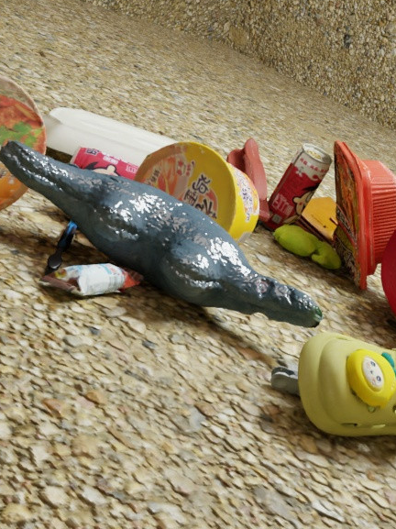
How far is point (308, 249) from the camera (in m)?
1.178
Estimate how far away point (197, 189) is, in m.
0.950
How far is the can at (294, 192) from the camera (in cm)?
123.7
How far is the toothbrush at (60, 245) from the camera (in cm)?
88.4
